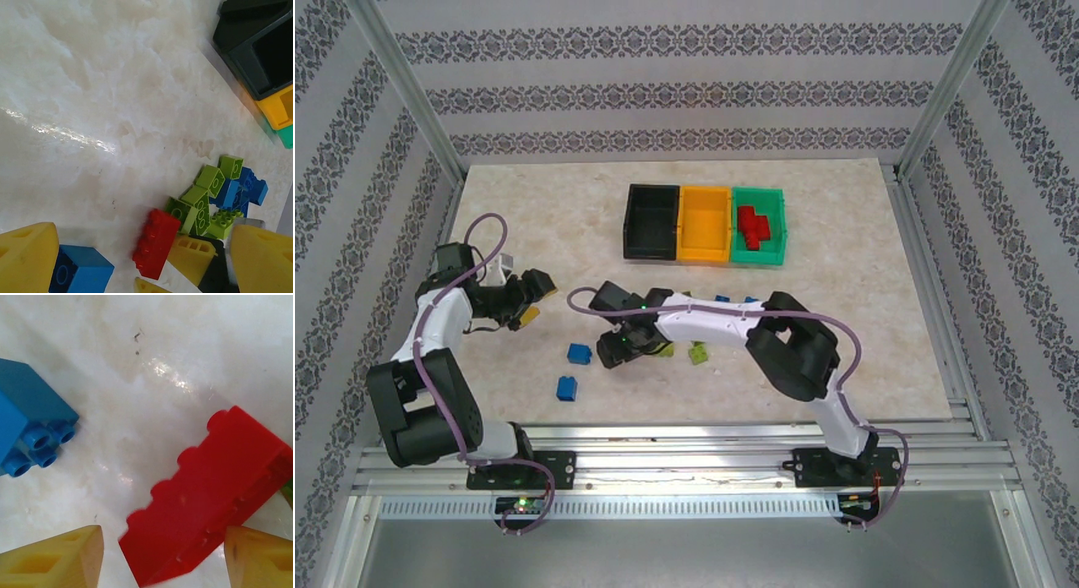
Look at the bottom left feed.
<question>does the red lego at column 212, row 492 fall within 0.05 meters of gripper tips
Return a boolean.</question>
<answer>true</answer>
